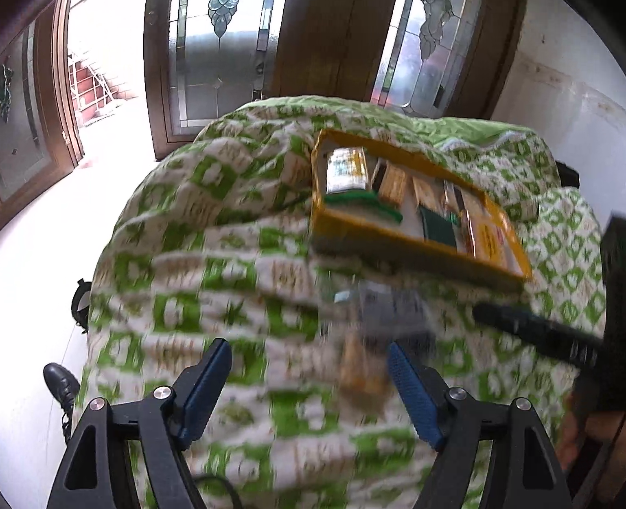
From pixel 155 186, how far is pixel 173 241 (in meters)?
0.060

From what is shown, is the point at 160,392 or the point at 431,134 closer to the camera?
the point at 160,392

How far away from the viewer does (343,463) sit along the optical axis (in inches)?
4.52

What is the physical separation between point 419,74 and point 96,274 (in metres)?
1.217

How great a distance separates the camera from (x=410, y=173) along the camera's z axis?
0.336m

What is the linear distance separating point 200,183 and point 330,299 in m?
0.160

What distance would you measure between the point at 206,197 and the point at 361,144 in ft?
0.727

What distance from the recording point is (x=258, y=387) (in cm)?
14.6

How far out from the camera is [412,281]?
218mm

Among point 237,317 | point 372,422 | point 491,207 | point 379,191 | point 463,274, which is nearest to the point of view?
point 372,422

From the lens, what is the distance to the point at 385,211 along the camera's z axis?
271mm

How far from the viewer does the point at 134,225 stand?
0.185 m

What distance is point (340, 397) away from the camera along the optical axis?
150 millimetres

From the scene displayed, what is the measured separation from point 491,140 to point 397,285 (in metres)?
0.530

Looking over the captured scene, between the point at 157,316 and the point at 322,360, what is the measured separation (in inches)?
5.26

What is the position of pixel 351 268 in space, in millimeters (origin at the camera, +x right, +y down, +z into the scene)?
(34, 12, 217)

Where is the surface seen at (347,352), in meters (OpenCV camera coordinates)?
(0.024, 0.067, 0.160)

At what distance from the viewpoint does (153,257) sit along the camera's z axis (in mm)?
189

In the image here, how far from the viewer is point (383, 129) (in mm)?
353

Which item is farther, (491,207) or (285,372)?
(491,207)

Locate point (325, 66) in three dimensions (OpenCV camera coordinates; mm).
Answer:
(53, -774, 811)

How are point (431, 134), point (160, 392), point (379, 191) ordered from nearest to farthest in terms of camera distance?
point (160, 392) < point (379, 191) < point (431, 134)

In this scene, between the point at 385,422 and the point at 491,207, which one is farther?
the point at 491,207
